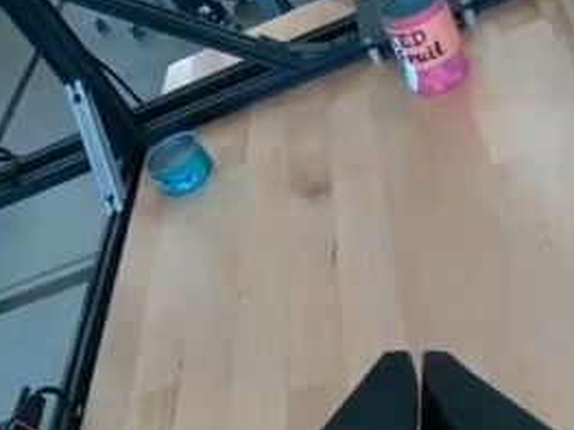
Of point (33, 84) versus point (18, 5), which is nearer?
point (18, 5)

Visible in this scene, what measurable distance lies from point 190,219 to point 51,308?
5.679 feet

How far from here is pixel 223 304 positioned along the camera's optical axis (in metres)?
0.608

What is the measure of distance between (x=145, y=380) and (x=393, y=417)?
21.23 inches

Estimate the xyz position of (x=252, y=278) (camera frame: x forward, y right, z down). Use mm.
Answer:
(615, -29, 55)

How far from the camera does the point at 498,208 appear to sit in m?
0.535

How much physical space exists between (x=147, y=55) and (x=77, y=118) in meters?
2.100

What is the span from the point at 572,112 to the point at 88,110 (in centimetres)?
51.6

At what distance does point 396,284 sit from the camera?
1.742 feet

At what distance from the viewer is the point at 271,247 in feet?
2.077

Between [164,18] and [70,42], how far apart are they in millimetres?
107

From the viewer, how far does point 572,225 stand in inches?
19.23

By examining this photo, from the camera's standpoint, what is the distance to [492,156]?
22.84 inches

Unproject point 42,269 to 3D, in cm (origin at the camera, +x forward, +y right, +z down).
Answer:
(250.4, -82.7, 19.0)

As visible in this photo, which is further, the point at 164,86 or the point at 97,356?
the point at 164,86

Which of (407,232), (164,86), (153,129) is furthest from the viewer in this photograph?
(164,86)

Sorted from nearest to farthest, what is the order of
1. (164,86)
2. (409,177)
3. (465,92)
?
(409,177) → (465,92) → (164,86)

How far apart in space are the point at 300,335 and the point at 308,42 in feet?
1.364

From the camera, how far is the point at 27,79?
369.6 cm

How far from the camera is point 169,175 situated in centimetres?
74.9

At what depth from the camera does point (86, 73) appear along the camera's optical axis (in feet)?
2.697

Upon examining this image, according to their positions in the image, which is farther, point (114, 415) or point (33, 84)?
point (33, 84)

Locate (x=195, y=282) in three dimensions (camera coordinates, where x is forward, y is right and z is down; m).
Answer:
(0.649, -0.081, 0.062)
